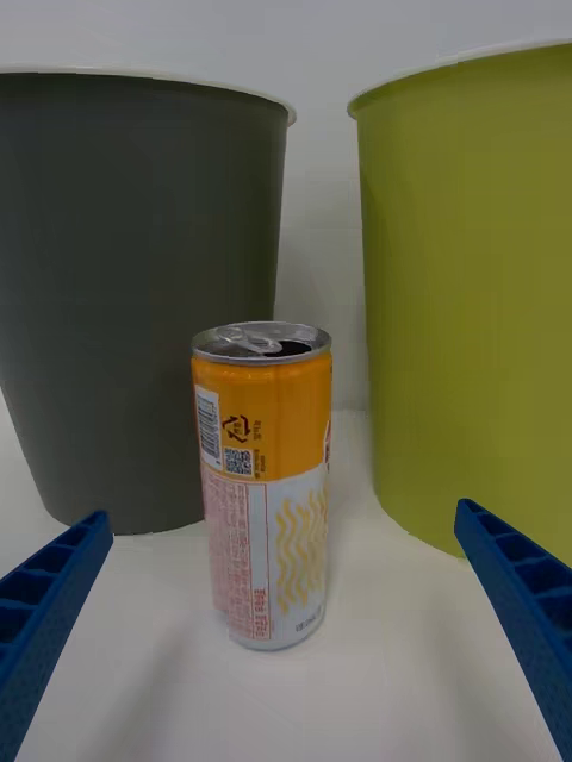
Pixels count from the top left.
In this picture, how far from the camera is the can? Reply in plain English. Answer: I'd estimate 6.6 in.
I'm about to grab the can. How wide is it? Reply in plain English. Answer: 1.9 in wide.
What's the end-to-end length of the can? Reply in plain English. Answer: 5.6 in, roughly.
